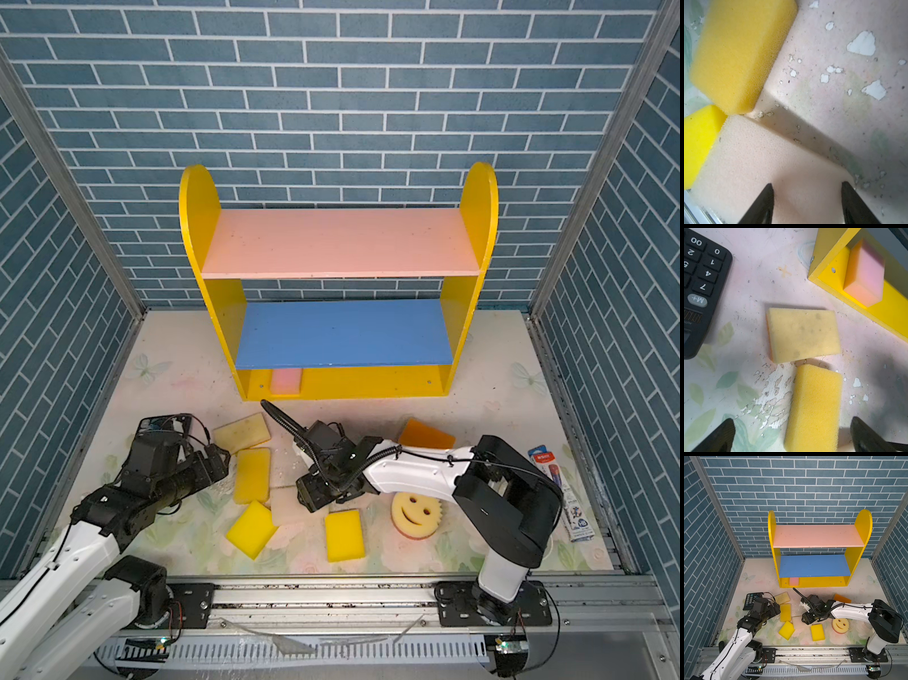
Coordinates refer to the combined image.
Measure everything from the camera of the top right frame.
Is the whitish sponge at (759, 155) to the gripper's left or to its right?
left

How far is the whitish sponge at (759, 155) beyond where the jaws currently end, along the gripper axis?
about 16mm

